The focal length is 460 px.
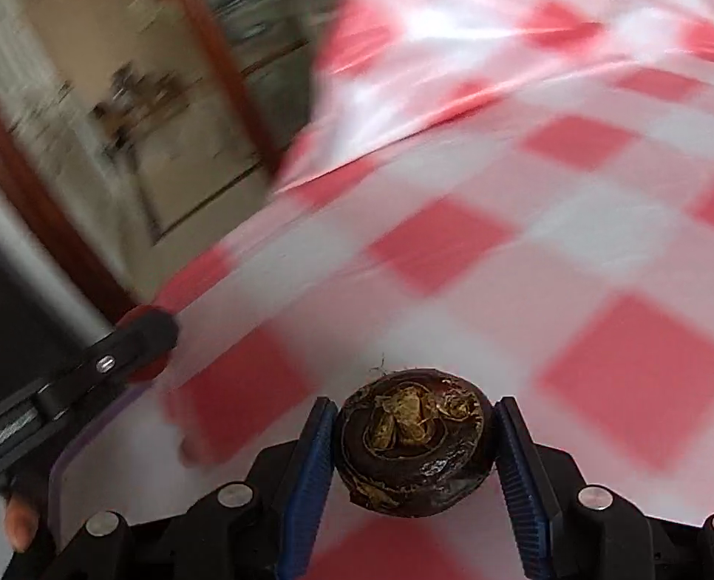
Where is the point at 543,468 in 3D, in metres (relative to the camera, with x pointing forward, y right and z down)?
(0.079, 0.036, 0.035)

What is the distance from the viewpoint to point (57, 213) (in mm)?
1209

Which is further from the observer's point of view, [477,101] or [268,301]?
[477,101]

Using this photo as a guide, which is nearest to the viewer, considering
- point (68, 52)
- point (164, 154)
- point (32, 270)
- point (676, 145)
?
point (676, 145)

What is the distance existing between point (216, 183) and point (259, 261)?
2143 mm

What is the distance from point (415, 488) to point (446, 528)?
3.7 cm

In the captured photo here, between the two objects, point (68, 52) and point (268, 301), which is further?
point (68, 52)

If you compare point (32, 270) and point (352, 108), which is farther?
point (32, 270)

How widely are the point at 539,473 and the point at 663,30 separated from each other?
375mm

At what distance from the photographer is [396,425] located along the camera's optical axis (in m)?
0.103

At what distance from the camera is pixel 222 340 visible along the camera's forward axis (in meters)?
0.219

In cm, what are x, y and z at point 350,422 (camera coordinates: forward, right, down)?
(10.7, -0.2, 3.2)

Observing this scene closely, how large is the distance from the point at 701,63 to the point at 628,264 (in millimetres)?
260

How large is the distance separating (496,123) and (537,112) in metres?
0.030

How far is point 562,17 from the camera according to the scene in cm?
27.3

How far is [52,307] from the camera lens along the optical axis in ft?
4.129

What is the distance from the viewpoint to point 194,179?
2.408m

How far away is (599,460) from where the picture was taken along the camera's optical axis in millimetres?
114

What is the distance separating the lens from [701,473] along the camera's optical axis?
9.6 centimetres

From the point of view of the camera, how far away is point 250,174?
2135mm

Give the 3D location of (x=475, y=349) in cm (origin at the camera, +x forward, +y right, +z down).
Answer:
(16.1, 4.3, 2.2)

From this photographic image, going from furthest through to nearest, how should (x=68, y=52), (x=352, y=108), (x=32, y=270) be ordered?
(x=68, y=52) → (x=32, y=270) → (x=352, y=108)

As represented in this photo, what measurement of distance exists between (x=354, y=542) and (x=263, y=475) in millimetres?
60
